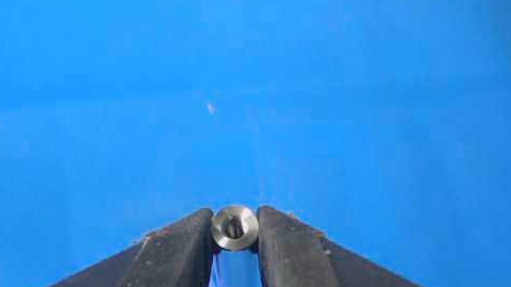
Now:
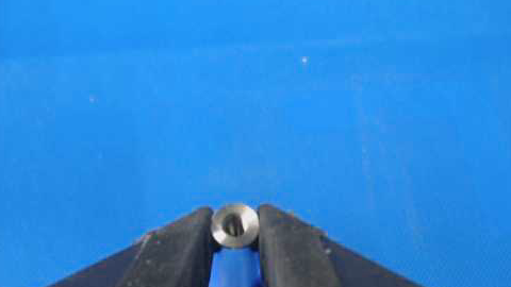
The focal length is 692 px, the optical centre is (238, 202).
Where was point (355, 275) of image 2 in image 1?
on the gripper
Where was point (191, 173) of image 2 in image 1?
[112, 208]
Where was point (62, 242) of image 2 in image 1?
[0, 269]
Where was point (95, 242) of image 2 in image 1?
[29, 268]
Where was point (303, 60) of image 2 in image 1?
[211, 110]
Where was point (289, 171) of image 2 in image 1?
[196, 204]
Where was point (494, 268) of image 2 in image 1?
hidden
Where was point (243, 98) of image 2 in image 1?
[159, 143]
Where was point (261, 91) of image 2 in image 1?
[174, 137]
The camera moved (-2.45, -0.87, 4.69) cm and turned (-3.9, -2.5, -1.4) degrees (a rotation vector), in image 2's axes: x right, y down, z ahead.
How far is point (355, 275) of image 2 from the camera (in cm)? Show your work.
Same point in image 1: it moves with the camera, so can't triangulate
Depth ≈ 9.9 cm
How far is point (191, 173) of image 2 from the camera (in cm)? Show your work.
Same point in image 1: (112, 208)
Lens distortion: small
With the camera's turn undone = (112, 208) rotated by (3.9, 2.5, 1.4) degrees = (143, 158)
Shift in x = 143 - 191 = -48 px
Pixels from centre = 143 - 238 = -95 px
Depth = (focal length * move right - pixels from centre * move ahead) / shift = (692 * (-2.45) - (-95) * 4.69) / (-48) = (-1695.4 - (-445.55)) / (-48) = -1249.85 / (-48) = 26.0 cm
